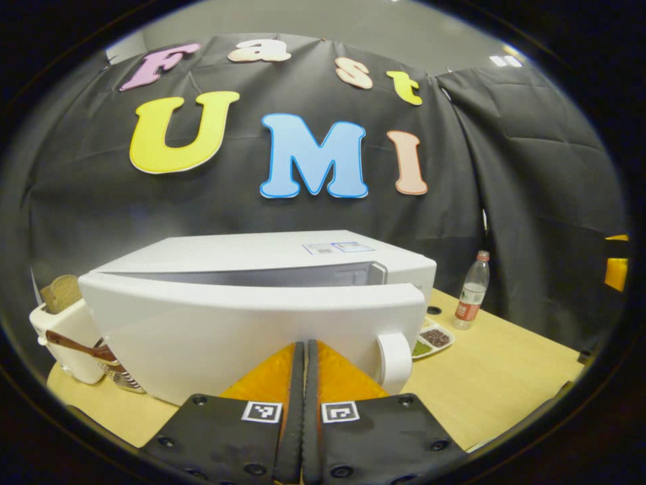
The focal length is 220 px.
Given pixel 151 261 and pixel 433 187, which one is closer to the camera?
pixel 151 261

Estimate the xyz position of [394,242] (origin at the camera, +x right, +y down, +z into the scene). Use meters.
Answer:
(0.262, 0.000, 0.756)

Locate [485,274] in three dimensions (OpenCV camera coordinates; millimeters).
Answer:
(404, 86, 415)

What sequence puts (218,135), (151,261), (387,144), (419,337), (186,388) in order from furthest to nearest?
(387,144) > (218,135) > (419,337) > (151,261) > (186,388)

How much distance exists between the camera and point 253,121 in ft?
1.766

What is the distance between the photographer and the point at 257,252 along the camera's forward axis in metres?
0.269

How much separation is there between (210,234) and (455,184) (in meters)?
1.045

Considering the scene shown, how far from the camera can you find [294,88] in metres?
0.564

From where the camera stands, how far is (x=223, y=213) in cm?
54.4

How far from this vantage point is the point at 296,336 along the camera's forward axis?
138mm

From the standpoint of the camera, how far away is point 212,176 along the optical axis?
51.7cm

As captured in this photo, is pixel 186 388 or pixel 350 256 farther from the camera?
pixel 350 256

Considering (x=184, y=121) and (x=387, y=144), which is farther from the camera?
(x=387, y=144)

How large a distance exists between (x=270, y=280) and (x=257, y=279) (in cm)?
1.3

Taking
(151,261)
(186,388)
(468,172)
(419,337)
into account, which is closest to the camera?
(186,388)

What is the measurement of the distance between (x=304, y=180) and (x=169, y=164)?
410mm

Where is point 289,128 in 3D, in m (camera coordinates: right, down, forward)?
(-0.098, -0.405, 0.583)

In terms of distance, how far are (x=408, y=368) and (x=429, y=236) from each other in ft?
2.577

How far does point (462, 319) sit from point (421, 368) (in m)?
0.210

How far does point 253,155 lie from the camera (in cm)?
55.3

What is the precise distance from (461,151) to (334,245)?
1.043 m

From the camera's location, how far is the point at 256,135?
54.7cm

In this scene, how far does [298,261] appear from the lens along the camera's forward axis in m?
0.231
